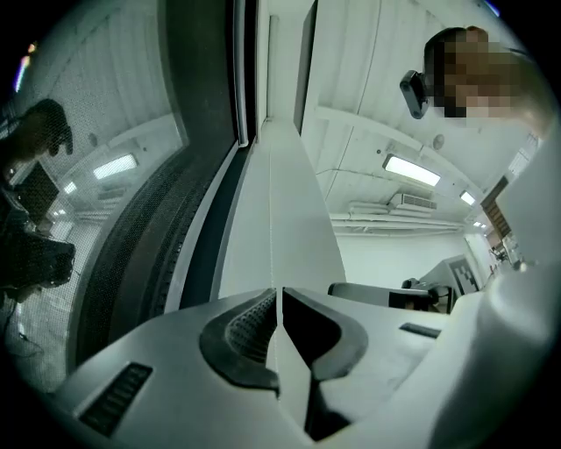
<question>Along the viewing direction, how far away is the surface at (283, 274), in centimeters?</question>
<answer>23.9</answer>
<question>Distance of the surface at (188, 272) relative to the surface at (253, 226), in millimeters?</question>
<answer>164</answer>
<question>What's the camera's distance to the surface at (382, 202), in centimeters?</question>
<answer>217.5</answer>
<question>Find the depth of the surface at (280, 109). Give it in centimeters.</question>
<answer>85.3</answer>
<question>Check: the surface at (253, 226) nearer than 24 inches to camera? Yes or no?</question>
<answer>Yes</answer>
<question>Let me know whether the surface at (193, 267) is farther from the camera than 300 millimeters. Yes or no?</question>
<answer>No</answer>
